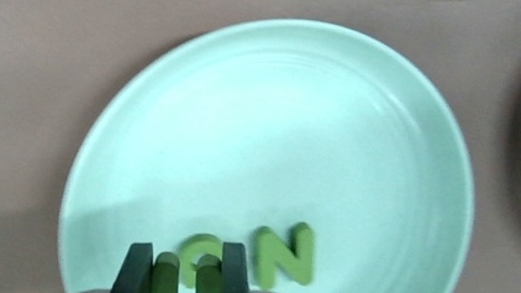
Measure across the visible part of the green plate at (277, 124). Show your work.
True size ≈ 18.9 cm
Opposite edges: (84, 141), (472, 201)
Apparent size = sqrt((472 - 84)^2 + (201 - 141)^2) = 393 px
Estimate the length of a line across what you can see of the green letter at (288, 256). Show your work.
True size ≈ 2.9 cm
Opposite edges: (256, 256), (312, 256)
Apparent size = 312 - 256 = 56 px
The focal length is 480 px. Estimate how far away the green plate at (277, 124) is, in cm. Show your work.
Distance from the camera = focal length * true size / apparent size = 480 * 18.9 / 393 = 23.1 cm
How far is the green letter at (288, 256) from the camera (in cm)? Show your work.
Distance from the camera = focal length * true size / apparent size = 480 * 2.9 / 56 = 24.9 cm
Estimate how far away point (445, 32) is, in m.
0.245
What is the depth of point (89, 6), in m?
0.214
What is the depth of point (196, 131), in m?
0.227
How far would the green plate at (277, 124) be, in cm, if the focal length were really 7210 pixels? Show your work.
Distance from the camera = focal length * true size / apparent size = 7210 * 18.9 / 393 = 346.7 cm
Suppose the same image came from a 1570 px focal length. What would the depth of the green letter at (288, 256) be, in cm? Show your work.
Distance from the camera = focal length * true size / apparent size = 1570 * 2.9 / 56 = 81.3 cm
